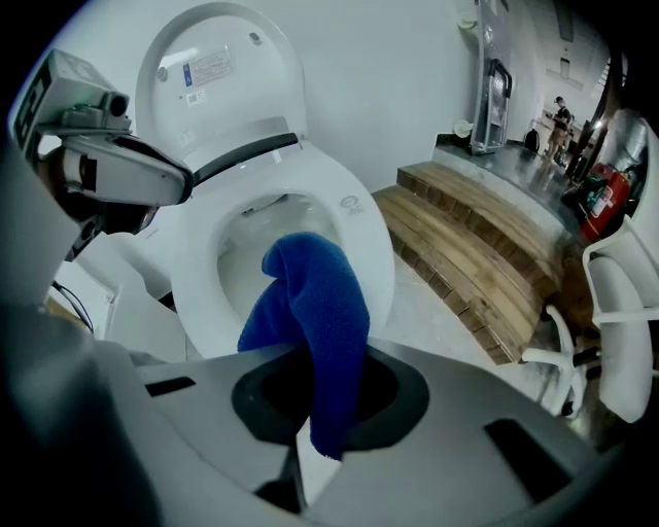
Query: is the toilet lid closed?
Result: no, it's up
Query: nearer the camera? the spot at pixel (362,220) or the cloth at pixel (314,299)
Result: Closer: the cloth at pixel (314,299)
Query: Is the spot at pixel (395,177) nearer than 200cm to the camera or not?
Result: Yep
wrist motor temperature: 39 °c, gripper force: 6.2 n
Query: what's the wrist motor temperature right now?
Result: 39 °c
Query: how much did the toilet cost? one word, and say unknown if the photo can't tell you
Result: unknown
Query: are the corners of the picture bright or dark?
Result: the corners are mostly dark, with the bright part of the view in the middle.
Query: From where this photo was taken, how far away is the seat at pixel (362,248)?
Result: About 18.1cm from the camera.
